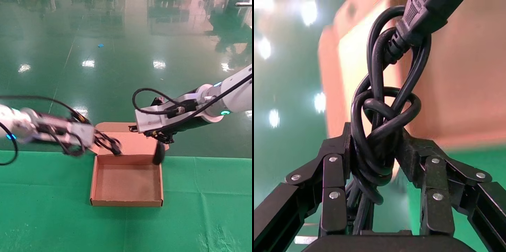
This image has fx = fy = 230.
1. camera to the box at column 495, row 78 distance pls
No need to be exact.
0.33 meters
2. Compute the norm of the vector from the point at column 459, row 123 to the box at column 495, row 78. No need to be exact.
0.08 meters
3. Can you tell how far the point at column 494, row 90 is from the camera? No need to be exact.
0.33 meters
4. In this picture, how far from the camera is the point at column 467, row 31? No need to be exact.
0.35 meters
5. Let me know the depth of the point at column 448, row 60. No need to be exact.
0.36 meters
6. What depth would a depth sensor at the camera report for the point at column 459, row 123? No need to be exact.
0.36 meters
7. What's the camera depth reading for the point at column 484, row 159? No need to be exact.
0.34 meters
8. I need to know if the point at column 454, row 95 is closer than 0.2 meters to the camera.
no
